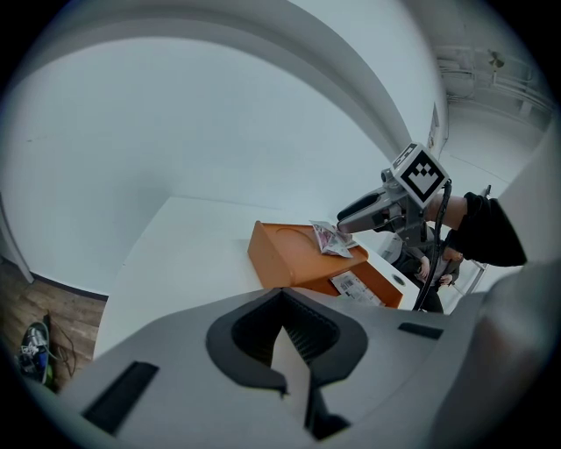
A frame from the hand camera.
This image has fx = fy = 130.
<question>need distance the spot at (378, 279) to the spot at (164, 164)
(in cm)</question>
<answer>The distance is about 71.0 cm.</answer>
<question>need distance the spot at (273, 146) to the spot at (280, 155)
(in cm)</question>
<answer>The distance is about 4.9 cm.</answer>
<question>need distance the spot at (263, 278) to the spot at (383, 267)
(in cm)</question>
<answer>The distance is about 48.5 cm.</answer>
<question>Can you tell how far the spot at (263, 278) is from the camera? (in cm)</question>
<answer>21.9 cm, roughly.</answer>
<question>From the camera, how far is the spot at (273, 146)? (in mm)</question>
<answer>Roughly 474 mm from the viewpoint.</answer>
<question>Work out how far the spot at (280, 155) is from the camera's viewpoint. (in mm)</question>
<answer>Roughly 505 mm from the viewpoint.</answer>
